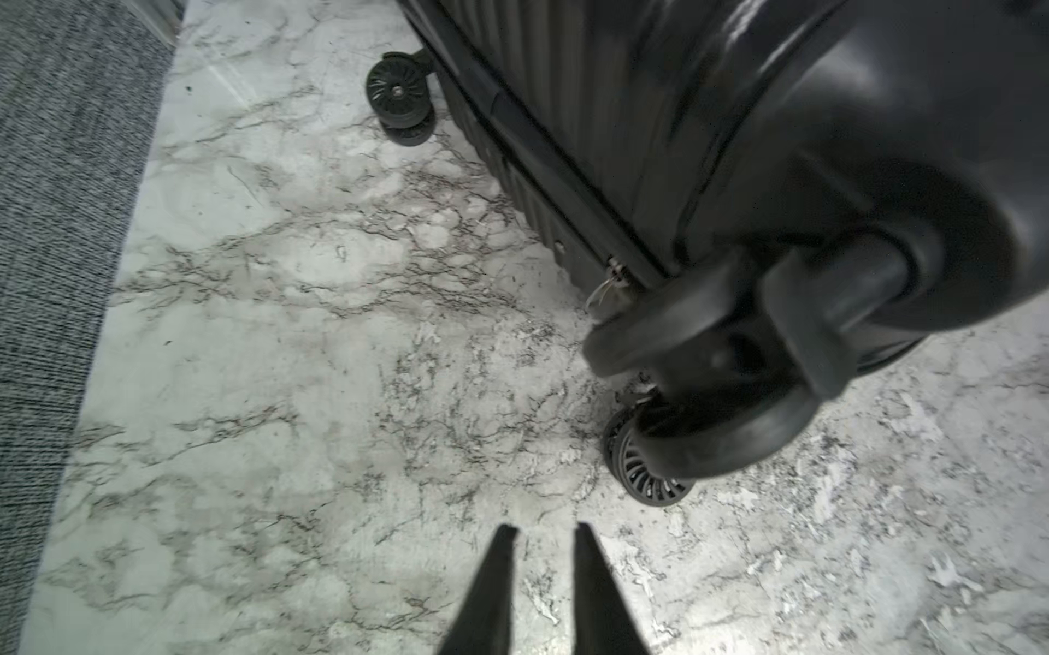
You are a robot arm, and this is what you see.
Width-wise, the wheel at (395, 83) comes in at 5.0 centimeters.
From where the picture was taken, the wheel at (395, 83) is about 30.2 centimeters away.
